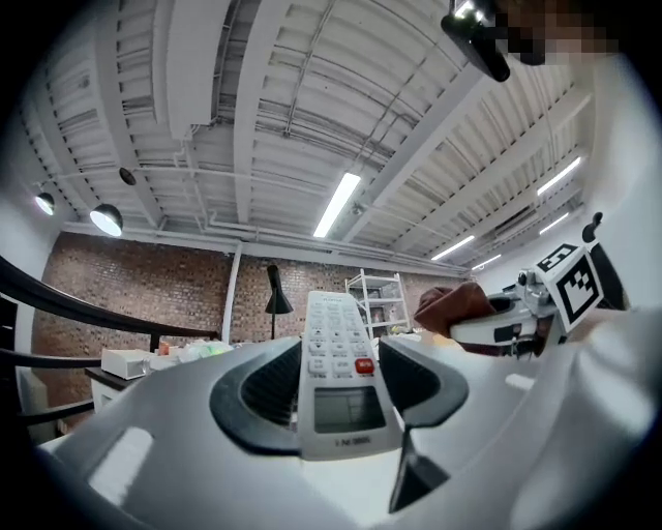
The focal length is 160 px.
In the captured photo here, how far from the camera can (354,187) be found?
1598 millimetres

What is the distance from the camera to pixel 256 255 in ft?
8.717

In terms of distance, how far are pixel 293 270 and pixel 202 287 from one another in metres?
1.588

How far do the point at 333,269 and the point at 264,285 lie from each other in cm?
138.4

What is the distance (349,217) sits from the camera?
8.884ft

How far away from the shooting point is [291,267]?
9.376ft

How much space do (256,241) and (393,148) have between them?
2.717m

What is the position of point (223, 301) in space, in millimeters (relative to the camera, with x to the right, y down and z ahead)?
(-1749, 629, 2137)

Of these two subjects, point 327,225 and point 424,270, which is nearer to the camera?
point 327,225

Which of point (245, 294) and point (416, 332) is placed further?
point (245, 294)

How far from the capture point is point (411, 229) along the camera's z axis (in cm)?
330.5

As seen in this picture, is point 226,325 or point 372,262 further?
point 372,262

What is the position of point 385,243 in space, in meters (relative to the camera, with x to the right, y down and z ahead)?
(1.252, -0.453, 3.794)

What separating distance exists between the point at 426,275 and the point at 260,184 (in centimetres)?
495.6

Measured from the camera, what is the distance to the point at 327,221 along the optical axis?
2044 mm

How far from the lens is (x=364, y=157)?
183.1cm

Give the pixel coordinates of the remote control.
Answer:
(337, 373)

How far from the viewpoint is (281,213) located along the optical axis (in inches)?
103.39
